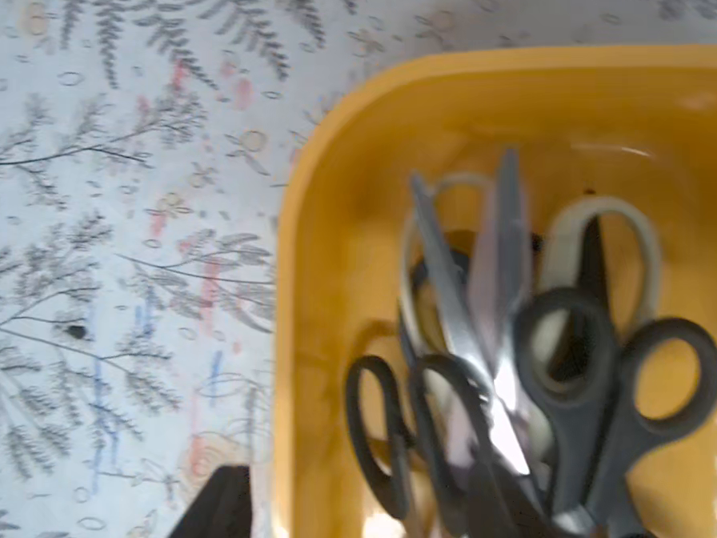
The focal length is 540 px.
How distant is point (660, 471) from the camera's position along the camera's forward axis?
0.207 meters

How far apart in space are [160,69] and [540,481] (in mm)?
199

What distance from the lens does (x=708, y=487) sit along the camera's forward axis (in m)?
0.206

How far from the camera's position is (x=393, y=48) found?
20.6 cm

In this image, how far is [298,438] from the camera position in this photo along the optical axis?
0.159 meters

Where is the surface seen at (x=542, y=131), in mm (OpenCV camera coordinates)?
(68, -48, 194)

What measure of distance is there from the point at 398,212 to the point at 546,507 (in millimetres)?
102

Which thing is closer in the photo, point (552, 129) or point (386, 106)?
point (386, 106)

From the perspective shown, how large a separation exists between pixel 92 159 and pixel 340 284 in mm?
117

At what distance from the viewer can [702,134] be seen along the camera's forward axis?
17.6 centimetres

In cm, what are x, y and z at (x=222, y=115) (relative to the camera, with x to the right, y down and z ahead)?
(-5.6, -5.9, 21.4)

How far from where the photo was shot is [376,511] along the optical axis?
21.7 cm

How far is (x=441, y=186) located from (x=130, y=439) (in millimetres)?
158

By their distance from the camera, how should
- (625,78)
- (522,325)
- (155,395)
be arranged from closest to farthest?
1. (625,78)
2. (522,325)
3. (155,395)

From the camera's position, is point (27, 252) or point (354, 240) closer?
point (354, 240)

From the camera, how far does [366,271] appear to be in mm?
208

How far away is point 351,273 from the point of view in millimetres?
207

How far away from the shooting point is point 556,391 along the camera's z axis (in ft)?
0.577

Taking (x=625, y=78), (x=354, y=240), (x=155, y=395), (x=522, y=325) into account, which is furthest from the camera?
(x=155, y=395)

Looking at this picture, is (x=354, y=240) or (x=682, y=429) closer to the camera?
(x=682, y=429)

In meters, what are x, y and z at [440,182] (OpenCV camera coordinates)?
(0.028, -0.028, 0.179)

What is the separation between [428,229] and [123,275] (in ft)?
0.431

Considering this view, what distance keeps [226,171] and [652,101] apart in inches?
6.10
